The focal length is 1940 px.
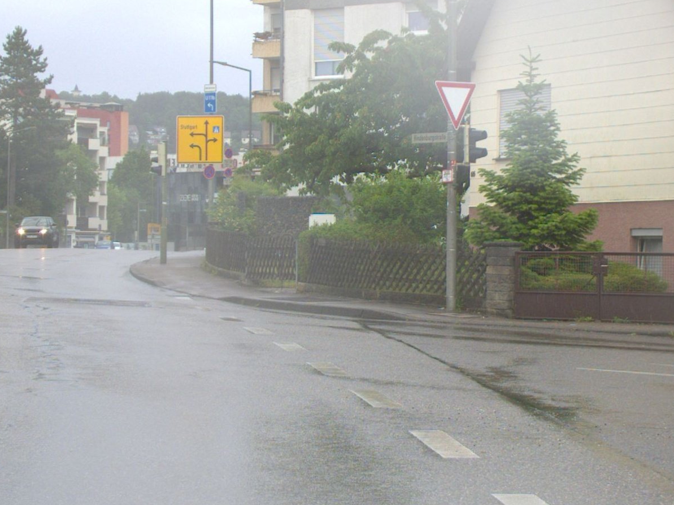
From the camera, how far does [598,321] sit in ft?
92.2

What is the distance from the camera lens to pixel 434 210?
34215 mm

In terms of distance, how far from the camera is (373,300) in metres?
31.4

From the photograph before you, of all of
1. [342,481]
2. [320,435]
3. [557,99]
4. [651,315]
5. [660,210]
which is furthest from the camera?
[557,99]

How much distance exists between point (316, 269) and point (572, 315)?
6.69m

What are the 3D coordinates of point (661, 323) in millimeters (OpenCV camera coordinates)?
(4609, 992, 27621)

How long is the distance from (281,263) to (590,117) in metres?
6.46

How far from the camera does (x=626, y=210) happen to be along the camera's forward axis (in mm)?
33108

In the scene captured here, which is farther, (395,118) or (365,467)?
(395,118)

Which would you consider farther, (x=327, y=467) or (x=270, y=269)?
(x=270, y=269)

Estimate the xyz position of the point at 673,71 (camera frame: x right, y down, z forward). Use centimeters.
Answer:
(555, -296, 3200)

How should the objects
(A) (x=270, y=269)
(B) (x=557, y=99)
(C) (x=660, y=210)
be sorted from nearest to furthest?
(C) (x=660, y=210), (B) (x=557, y=99), (A) (x=270, y=269)

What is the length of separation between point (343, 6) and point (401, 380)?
45.9m

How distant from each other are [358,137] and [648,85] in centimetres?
864

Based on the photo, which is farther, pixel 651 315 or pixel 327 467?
pixel 651 315

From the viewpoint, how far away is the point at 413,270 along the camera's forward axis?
31391mm

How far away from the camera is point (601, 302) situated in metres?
28.2

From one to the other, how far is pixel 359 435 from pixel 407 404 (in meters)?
2.10

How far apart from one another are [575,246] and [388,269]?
10.6 feet

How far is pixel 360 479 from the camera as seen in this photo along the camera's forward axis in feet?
37.0

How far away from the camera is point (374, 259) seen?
106ft

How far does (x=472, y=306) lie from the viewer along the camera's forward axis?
29.7 m

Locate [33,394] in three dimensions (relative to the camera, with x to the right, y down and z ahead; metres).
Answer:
(-2.42, 1.12, 15.40)
